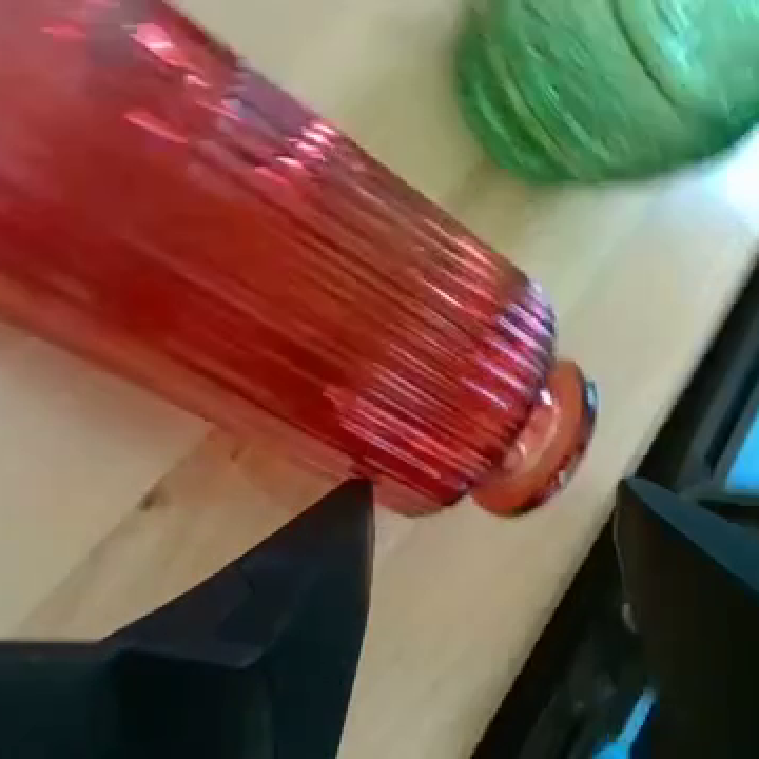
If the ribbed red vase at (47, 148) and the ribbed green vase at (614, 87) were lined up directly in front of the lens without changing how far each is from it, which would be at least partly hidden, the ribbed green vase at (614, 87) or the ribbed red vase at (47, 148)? the ribbed green vase
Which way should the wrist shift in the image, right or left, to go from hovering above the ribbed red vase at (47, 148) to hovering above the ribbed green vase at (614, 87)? right
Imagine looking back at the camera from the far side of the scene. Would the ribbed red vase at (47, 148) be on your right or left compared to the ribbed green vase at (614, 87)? right
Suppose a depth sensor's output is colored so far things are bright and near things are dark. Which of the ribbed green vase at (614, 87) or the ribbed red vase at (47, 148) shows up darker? the ribbed red vase
